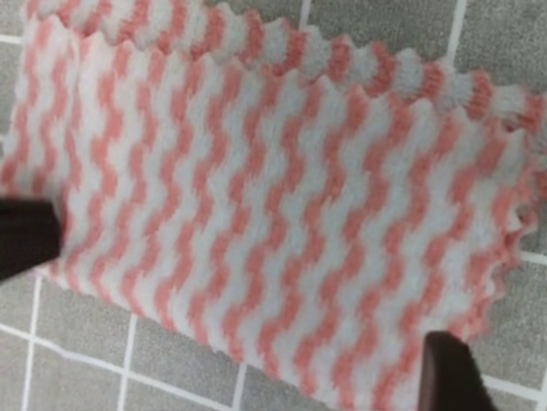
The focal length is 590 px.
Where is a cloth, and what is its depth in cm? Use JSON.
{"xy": [307, 202], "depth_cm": 18.8}
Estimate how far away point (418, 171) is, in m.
0.17
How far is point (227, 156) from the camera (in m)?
0.20
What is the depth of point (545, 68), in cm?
16.3
